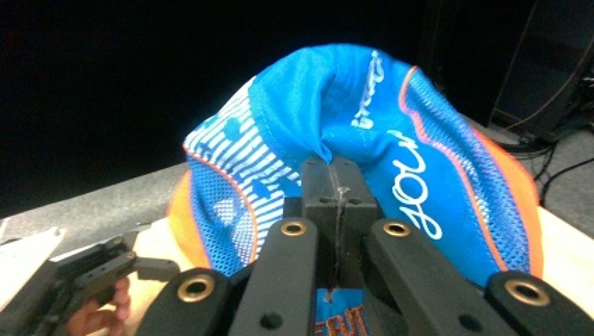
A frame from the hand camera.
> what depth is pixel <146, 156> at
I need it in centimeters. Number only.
112.8
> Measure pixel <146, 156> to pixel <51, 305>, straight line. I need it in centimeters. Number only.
98.0
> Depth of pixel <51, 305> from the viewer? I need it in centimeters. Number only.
23.2
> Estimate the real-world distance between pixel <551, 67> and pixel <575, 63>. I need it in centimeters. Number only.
6.5
